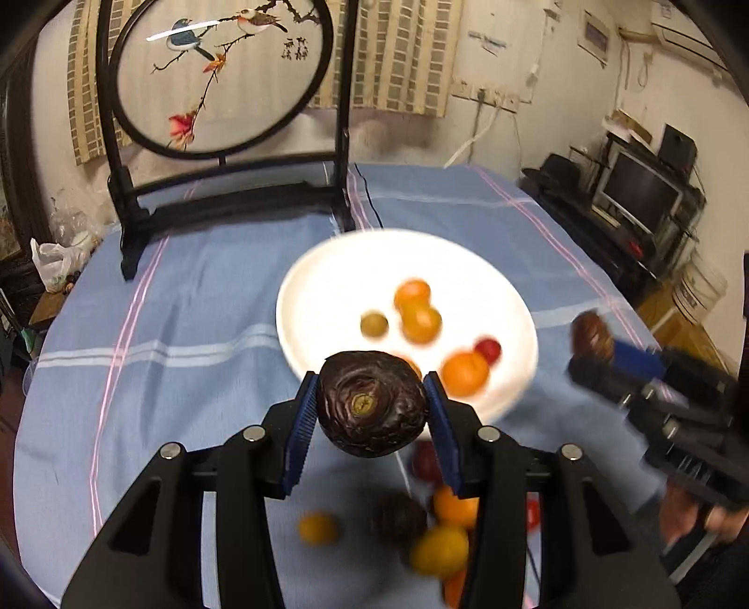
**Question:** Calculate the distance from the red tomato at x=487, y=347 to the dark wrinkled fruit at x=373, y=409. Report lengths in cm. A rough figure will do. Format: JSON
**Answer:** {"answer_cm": 17}

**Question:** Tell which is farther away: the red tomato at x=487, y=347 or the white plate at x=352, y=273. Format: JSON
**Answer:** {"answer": "white plate"}

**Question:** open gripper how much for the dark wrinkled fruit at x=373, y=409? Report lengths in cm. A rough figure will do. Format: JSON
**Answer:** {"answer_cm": 4}

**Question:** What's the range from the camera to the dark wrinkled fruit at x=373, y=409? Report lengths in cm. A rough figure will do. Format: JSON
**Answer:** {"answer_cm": 10}

